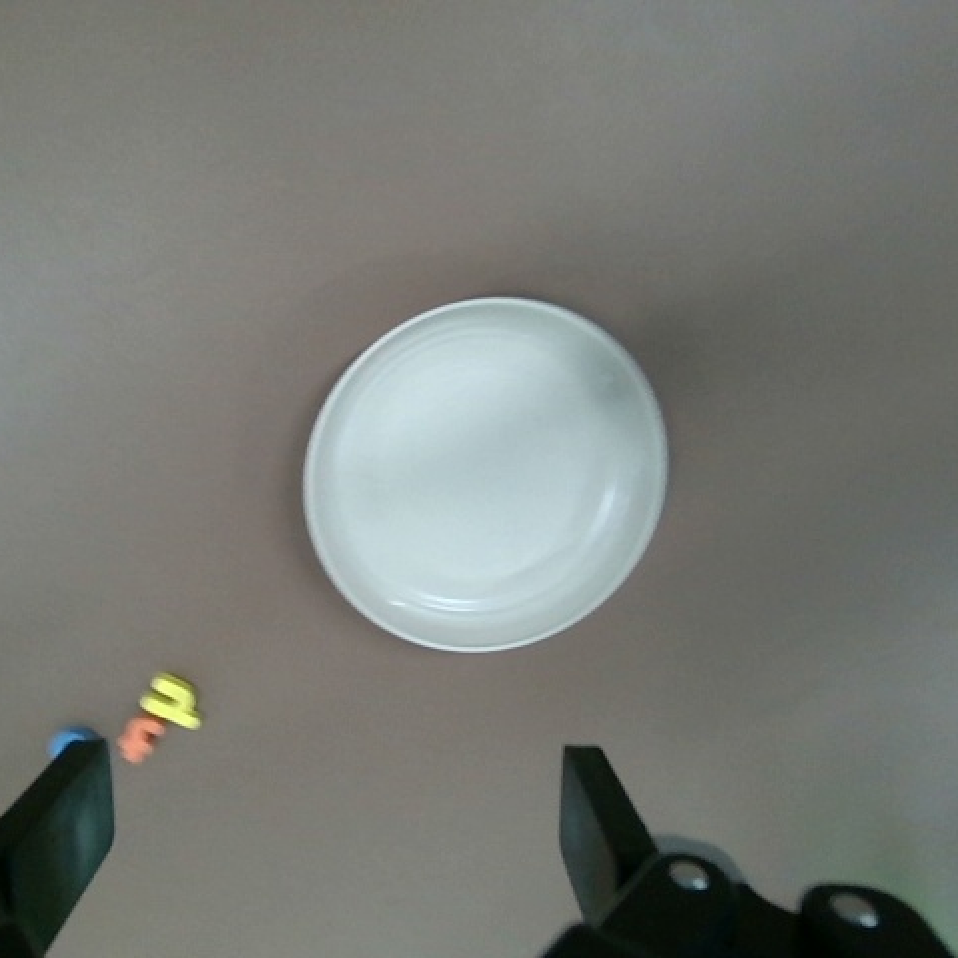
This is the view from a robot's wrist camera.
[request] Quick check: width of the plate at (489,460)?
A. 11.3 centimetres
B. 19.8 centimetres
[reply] B
